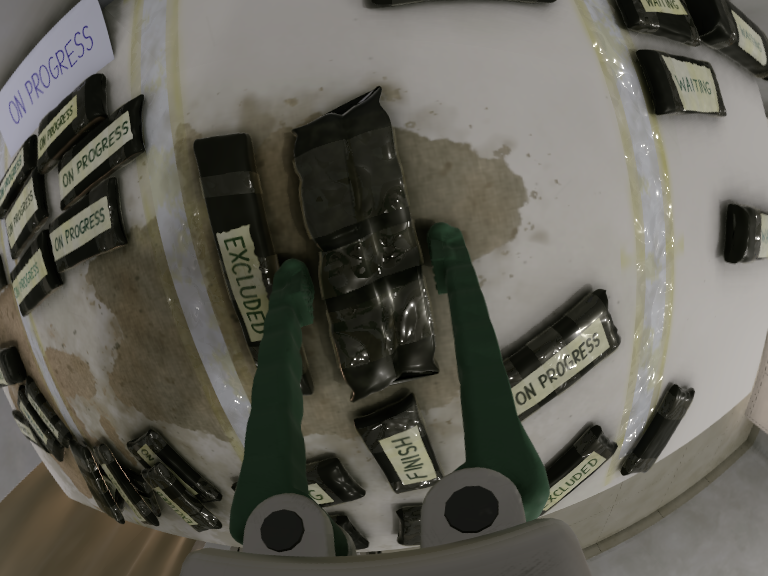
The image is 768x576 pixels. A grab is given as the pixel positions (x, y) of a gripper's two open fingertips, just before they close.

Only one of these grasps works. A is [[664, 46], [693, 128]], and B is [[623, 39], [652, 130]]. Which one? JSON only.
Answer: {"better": "A", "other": "slips"}

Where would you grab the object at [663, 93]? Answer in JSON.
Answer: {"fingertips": [[667, 47], [694, 128]]}

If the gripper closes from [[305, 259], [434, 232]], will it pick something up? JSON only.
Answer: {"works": true}

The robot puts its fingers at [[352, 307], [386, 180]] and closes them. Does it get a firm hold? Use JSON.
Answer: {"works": false, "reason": "too_narrow"}

